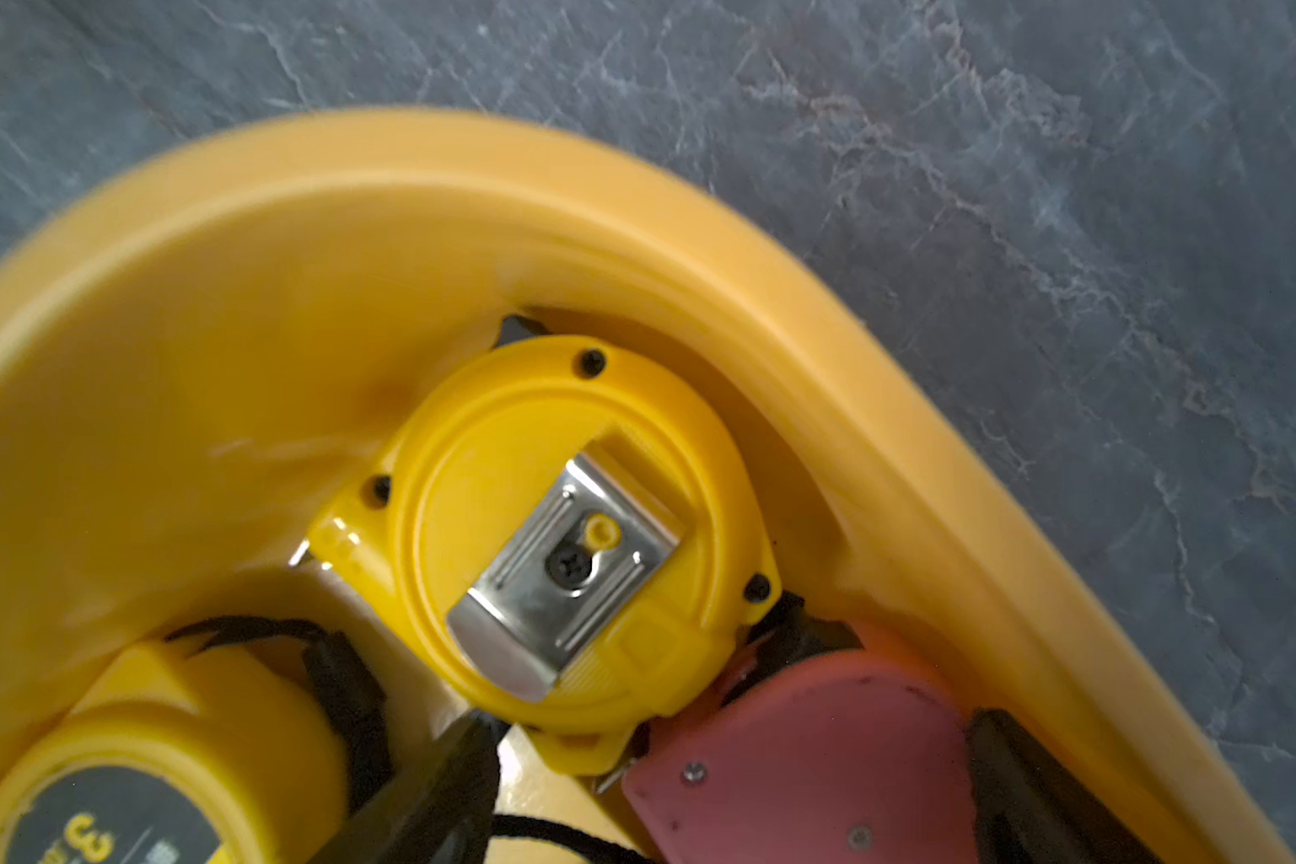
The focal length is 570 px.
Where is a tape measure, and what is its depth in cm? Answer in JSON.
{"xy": [545, 534], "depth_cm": 8.0}
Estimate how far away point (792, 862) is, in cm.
9.4
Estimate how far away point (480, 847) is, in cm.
8.9
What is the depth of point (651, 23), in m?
0.10
